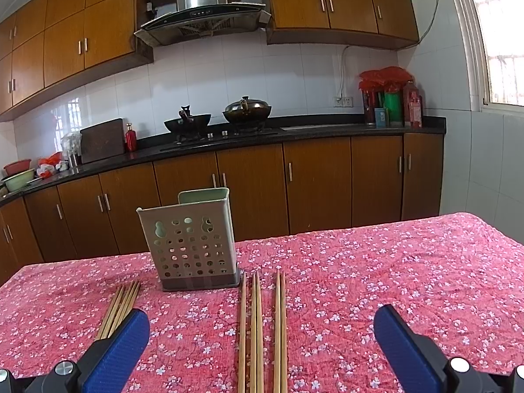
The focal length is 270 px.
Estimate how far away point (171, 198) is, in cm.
156.5
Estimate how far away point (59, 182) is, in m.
1.440
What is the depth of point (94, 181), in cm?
146.8
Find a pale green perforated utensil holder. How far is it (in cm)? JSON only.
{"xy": [192, 245], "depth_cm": 38.9}
